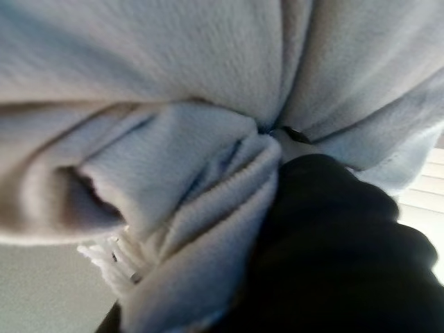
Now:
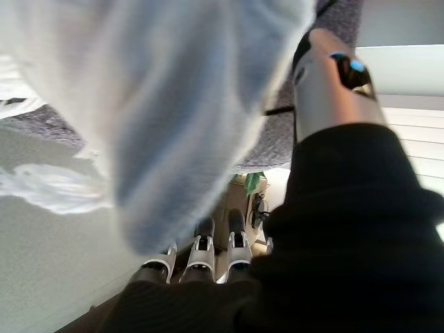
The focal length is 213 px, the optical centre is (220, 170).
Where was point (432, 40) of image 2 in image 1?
out of view
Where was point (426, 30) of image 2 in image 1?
out of view
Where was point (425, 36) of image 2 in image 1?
out of view
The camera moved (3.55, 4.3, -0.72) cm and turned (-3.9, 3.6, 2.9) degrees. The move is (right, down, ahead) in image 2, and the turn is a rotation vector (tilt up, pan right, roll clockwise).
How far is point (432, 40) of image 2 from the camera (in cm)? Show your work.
Same point in image 1: out of view, so can't triangulate
Depth by eye ~ 57.1 cm
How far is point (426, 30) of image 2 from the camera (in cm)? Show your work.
Same point in image 1: out of view, so can't triangulate
Depth by eye ~ 57.6 cm
